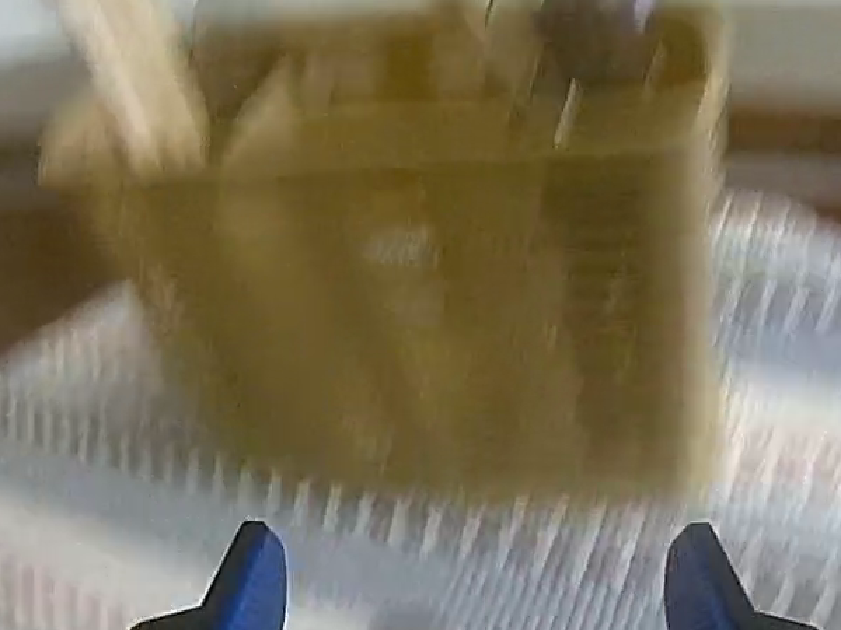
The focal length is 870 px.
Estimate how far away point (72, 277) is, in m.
0.548
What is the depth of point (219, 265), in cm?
23.8
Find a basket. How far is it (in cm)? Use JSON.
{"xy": [418, 272], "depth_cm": 22.0}
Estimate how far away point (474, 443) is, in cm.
27.1
